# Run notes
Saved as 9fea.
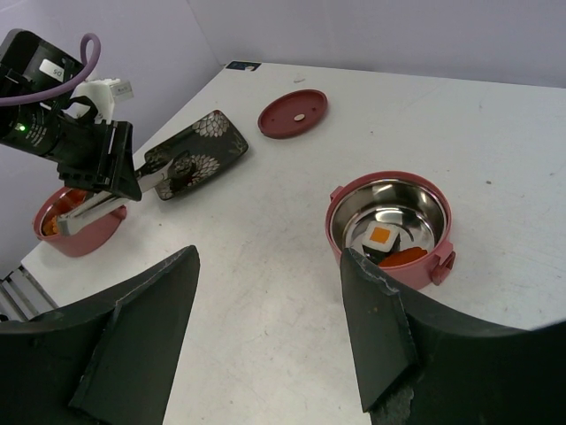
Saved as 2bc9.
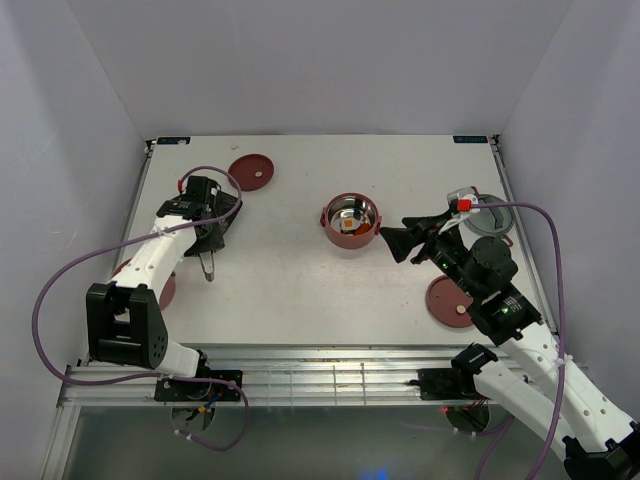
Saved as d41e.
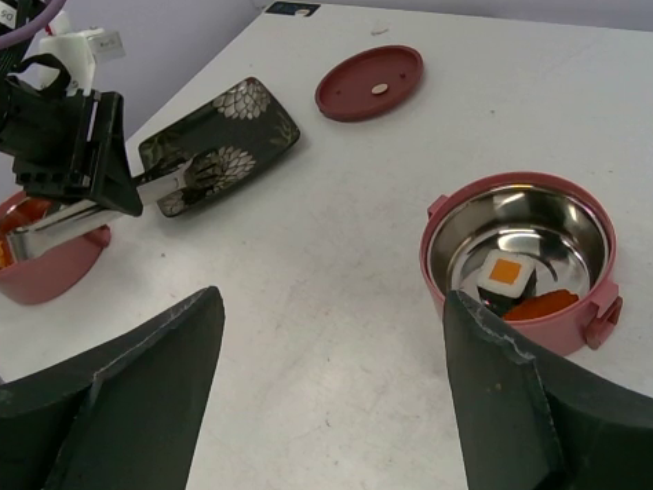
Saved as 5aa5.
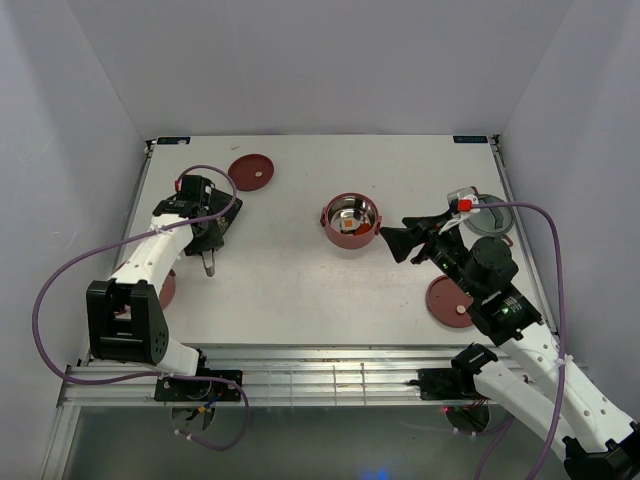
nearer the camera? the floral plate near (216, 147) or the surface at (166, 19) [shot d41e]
The floral plate near (216, 147)
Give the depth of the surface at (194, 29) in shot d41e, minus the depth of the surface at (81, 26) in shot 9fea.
22.1 centimeters
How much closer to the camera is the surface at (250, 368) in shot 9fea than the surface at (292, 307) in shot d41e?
10.9 centimeters
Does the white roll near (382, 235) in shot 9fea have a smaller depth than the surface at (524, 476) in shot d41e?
No
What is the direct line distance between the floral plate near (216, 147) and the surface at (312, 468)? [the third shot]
44.6 centimeters
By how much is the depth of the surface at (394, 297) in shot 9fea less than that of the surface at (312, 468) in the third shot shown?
33.0 centimeters
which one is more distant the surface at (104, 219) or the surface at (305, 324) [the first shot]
The surface at (104, 219)
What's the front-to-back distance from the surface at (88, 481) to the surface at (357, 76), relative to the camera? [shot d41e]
63.8 centimeters
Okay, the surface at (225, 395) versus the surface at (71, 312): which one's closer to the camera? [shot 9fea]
The surface at (71, 312)
